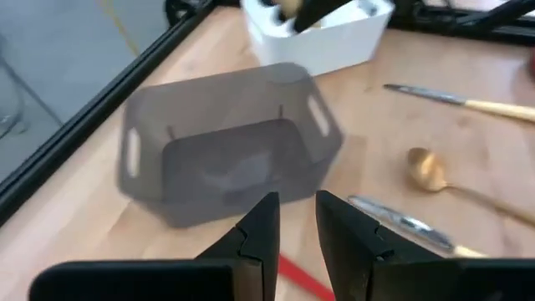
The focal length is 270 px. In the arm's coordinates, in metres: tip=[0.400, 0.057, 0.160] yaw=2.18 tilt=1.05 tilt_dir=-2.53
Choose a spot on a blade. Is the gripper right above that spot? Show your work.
Blade: pixel (428, 93)
Spot straight below the gripper: (281, 297)
Error right in the picture ≈ 0.216 m
Error up in the picture ≈ 0.261 m
Picture right, in the arm's axes = (cos(yaw), sin(yaw)) = (cos(2.18), sin(2.18)) = (-0.572, 0.820)
Picture up, in the arm's axes = (-sin(yaw), cos(yaw)) = (-0.820, -0.572)
Move = error right · picture right + error up · picture up = 0.216 · (-0.572, 0.820) + 0.261 · (-0.820, -0.572) = (-0.338, 0.028) m
New position = tip + move = (0.400, 0.057) + (-0.338, 0.028) = (0.062, 0.085) m
Distance to move = √((-0.338)² + 0.028²) = 0.339 m
Lined up (within 0.02 m)? 0.339 ≥ 0.02, so no
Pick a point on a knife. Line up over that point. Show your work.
Knife: pixel (519, 112)
Spot straight below the gripper: (281, 297)
Error right in the picture ≈ 0.314 m
Error up in the picture ≈ 0.212 m
Picture right, in the arm's axes = (cos(yaw), sin(yaw)) = (cos(2.18), sin(2.18)) = (-0.572, 0.820)
Picture up, in the arm's axes = (-sin(yaw), cos(yaw)) = (-0.820, -0.572)
Move = error right · picture right + error up · picture up = 0.314 · (-0.572, 0.820) + 0.212 · (-0.820, -0.572) = (-0.353, 0.136) m
New position = tip + move = (0.400, 0.057) + (-0.353, 0.136) = (0.047, 0.193) m
Distance to move = √((-0.353)² + 0.136²) = 0.378 m
Already lined up (within 0.02 m)? 0.378 ≥ 0.02, so no
